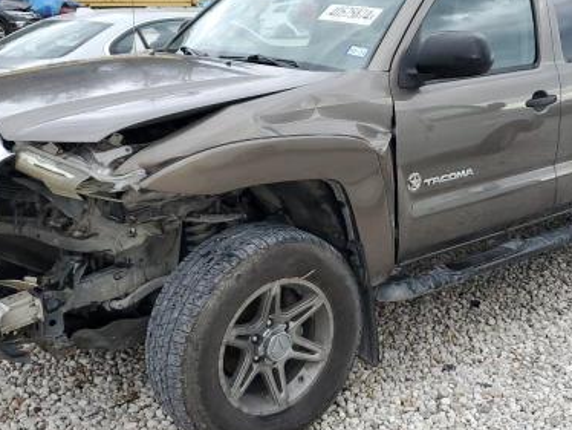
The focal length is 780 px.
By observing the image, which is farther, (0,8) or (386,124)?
(0,8)

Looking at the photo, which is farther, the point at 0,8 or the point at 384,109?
the point at 0,8

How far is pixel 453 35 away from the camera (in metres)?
2.98

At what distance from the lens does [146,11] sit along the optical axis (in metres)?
8.05

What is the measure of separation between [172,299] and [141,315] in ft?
1.58

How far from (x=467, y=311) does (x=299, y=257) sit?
1.69 meters

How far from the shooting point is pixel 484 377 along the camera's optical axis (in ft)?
11.7

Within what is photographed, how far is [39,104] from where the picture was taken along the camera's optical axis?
9.46 feet

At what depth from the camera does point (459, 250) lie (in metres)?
3.77

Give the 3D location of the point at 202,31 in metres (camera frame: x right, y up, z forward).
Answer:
(-0.44, 0.96, 4.07)

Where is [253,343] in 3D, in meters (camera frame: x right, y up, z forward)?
(-0.12, -0.48, 2.94)

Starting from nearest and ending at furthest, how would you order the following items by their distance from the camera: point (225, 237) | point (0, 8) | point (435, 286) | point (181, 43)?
point (225, 237)
point (435, 286)
point (181, 43)
point (0, 8)

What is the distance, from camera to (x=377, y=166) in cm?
308

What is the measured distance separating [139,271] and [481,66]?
1.54 m

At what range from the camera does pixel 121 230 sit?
9.23ft

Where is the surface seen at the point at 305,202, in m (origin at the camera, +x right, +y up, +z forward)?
(0.08, 0.05, 3.13)

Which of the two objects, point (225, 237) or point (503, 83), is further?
point (503, 83)

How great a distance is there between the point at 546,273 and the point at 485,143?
163cm

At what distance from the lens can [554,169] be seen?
388 cm

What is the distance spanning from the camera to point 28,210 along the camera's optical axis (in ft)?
9.90

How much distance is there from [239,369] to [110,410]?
0.77 metres

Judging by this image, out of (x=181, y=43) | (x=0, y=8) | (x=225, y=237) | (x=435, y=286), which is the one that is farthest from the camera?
(x=0, y=8)

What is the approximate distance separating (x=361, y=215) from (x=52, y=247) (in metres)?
1.21
